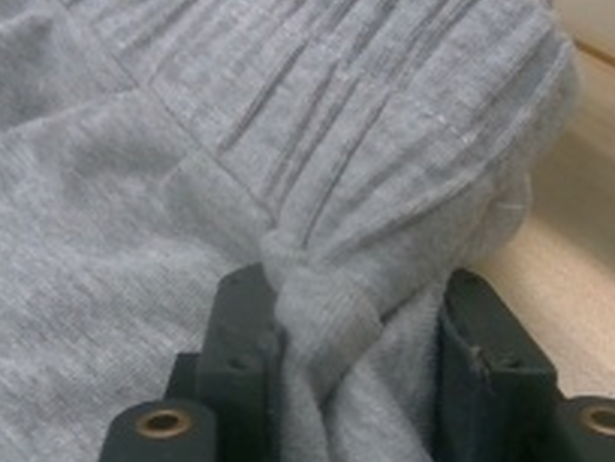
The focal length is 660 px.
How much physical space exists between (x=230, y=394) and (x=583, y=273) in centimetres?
7.8

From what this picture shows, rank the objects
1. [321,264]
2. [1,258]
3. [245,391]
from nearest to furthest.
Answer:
[245,391], [321,264], [1,258]

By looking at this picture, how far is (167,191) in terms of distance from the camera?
124 mm

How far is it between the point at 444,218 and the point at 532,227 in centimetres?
4.2

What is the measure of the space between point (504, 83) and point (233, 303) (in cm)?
5.1

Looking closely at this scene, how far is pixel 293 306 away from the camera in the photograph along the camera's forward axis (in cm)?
8.5

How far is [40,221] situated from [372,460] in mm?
86

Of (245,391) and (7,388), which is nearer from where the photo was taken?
(245,391)

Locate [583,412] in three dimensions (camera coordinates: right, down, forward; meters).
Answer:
(0.029, 0.019, 0.070)

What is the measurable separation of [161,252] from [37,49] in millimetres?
83

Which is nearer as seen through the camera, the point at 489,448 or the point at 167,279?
the point at 489,448

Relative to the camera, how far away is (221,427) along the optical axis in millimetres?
69

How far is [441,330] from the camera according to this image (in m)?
0.09

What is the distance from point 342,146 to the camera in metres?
0.10

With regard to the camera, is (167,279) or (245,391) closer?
(245,391)

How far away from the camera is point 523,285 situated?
0.12 metres

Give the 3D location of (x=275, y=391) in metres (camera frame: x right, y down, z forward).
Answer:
(-0.004, 0.019, 0.075)

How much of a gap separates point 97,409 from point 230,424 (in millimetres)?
34

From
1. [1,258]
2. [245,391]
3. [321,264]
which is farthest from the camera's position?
[1,258]

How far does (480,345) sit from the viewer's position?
3.01 inches

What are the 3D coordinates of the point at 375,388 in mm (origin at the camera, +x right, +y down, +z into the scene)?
(8, 20, 82)

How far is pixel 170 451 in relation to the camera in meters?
0.06

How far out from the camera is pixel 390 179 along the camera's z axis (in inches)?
3.72
